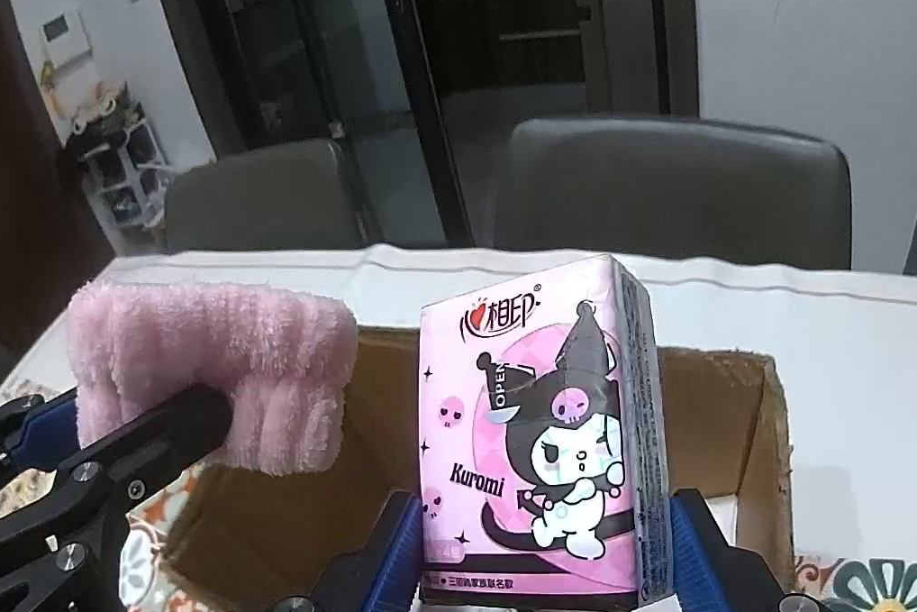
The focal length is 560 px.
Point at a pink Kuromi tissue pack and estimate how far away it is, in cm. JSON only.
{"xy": [542, 424], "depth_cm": 10.9}
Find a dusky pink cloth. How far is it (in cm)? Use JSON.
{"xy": [276, 351], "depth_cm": 13.7}
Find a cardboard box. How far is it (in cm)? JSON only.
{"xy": [252, 543], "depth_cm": 22.9}
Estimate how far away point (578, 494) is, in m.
0.103
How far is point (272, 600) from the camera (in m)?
0.239
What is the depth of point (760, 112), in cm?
111.3
